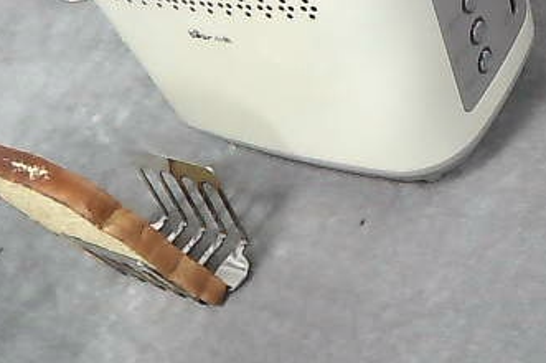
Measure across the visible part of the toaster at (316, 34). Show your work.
Physical span ≈ 25.4 cm
Opposite edges: (119, 34), (531, 34)
Apparent span = 531 - 119 = 412 px
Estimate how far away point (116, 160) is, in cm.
59.0
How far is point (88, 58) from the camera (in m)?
0.684
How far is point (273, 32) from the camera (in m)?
0.382
